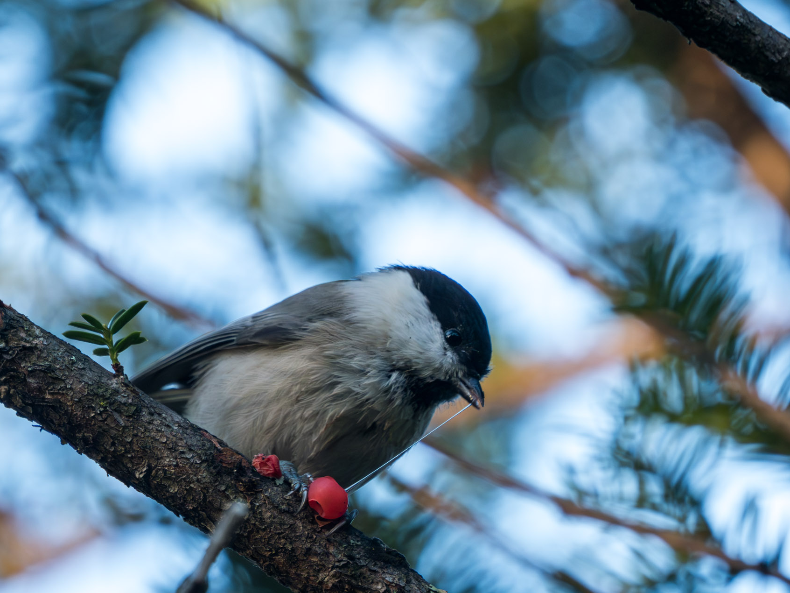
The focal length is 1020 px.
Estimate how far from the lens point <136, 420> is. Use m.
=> Roughly 0.199 meters.
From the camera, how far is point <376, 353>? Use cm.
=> Roughly 26.3 centimeters.
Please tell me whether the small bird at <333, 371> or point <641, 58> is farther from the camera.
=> Point <641, 58>.
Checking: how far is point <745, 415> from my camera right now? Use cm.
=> Roughly 21.5 centimeters.
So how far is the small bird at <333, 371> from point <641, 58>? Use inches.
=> Roughly 5.7 inches.
